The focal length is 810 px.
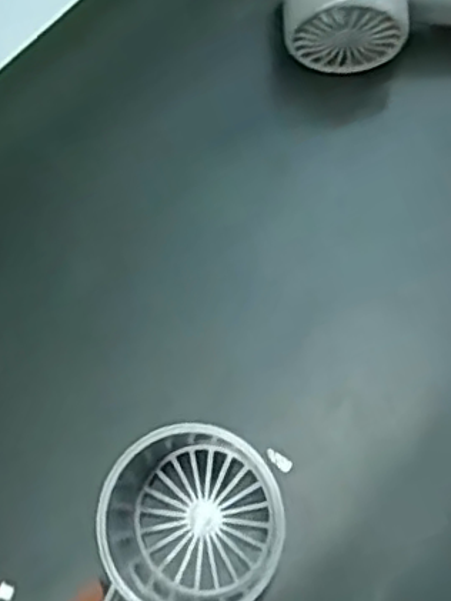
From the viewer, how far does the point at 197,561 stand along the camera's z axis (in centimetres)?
30.2

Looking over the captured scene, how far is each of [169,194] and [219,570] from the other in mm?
171

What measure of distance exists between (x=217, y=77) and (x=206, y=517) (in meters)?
0.202

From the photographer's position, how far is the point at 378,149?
0.373 metres

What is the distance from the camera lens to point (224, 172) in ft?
1.274

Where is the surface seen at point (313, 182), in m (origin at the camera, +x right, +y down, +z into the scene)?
(0.042, -0.057, 0.383)

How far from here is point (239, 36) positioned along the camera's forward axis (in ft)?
1.252

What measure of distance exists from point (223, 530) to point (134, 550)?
32 millimetres

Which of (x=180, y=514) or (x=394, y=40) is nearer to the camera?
(x=180, y=514)

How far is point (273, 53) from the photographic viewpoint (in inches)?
15.00

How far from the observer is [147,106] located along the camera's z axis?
0.384 metres

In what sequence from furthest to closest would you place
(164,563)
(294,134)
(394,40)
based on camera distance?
(294,134)
(394,40)
(164,563)

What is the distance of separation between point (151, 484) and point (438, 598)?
0.108 meters

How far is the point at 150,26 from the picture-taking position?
1.251 feet

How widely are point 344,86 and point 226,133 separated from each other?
6.1 centimetres

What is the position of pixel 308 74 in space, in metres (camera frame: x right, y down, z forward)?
(0.040, -0.109, 0.380)

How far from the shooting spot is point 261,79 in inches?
15.08

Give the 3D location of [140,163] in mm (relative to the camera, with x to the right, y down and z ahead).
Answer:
(-41, -67, 385)

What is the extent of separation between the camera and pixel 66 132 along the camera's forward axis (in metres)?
0.377

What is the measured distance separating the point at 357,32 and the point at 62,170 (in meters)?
0.150

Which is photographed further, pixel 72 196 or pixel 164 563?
pixel 72 196

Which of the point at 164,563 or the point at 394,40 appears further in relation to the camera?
the point at 394,40

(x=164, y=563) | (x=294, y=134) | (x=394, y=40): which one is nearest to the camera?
(x=164, y=563)
